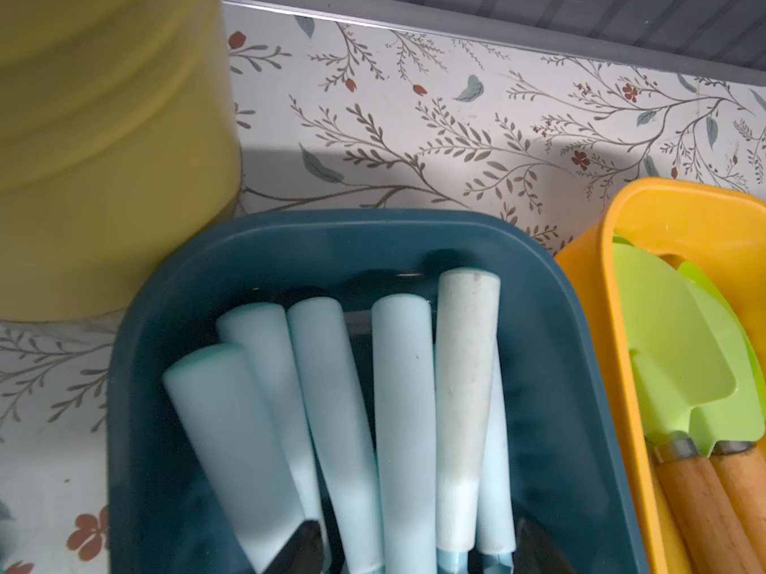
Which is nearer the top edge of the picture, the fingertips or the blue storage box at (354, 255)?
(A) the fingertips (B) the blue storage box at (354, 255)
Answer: (B)
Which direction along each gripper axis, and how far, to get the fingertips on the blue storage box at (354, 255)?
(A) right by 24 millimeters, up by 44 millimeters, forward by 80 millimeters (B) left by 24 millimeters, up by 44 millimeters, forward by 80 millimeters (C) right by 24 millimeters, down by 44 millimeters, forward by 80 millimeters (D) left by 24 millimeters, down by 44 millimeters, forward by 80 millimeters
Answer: (B)
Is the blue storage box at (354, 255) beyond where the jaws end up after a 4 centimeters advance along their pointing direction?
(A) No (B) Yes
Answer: (B)
